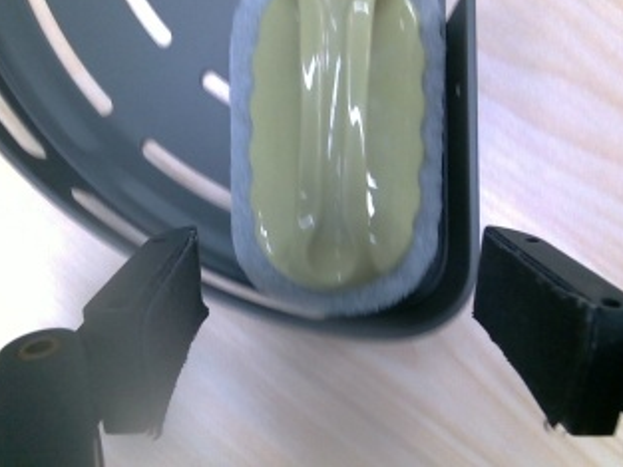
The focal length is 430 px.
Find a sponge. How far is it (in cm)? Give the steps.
Location: (337, 106)
Opposite edges: (231, 153), (440, 153)
Span in the image = 440 - 231 = 209 px
True span ≈ 7.5 cm
Depth = focal length · true span / span in the image = 430 · 7.5 / 209 = 15.4 cm
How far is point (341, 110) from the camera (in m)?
0.142
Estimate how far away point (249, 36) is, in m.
0.152
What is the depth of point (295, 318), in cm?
19.1
